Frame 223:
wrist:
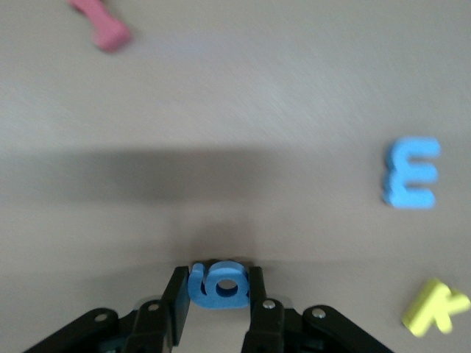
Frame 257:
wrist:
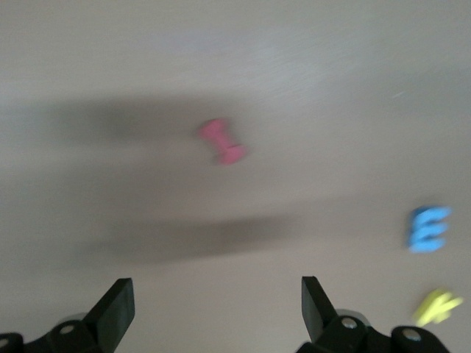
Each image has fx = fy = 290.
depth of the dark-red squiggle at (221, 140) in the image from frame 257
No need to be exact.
204 millimeters

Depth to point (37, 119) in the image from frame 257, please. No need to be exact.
191 millimeters

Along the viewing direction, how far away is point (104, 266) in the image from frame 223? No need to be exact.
155 millimeters

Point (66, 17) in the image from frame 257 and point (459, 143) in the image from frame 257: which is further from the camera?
point (459, 143) in the image from frame 257

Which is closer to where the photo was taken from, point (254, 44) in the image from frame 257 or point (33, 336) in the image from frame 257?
point (254, 44) in the image from frame 257

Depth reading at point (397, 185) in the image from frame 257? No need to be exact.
224 millimeters

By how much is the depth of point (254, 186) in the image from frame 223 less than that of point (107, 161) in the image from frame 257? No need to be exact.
51 millimeters

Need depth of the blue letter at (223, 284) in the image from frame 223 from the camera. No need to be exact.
156 millimeters

